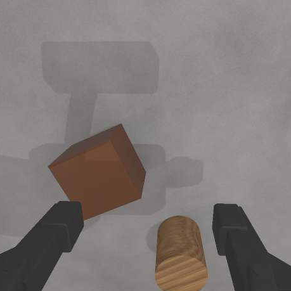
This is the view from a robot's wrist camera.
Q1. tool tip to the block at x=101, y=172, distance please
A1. about 4.2cm

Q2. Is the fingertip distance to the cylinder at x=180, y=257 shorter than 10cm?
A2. yes

